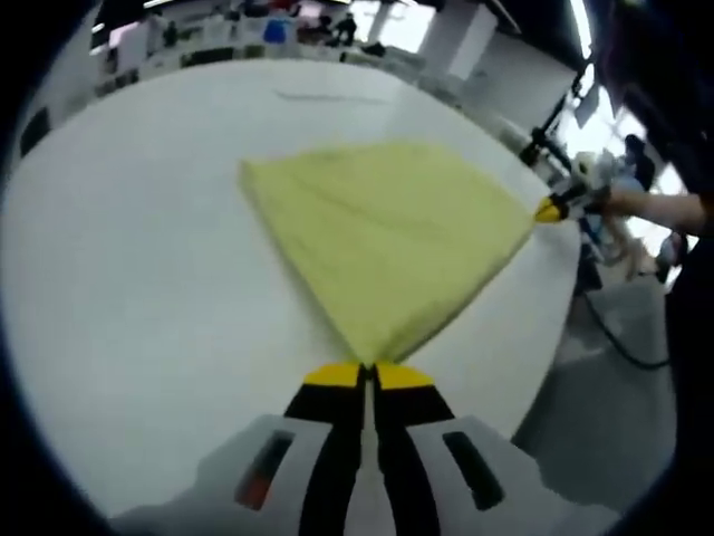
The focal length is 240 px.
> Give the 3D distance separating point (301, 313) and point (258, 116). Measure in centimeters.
31.0
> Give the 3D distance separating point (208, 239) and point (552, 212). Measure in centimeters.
46.9
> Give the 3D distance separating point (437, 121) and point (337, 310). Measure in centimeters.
60.5
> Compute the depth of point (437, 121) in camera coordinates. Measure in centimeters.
53.8
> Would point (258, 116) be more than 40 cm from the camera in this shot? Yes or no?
No
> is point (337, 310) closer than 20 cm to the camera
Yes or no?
Yes
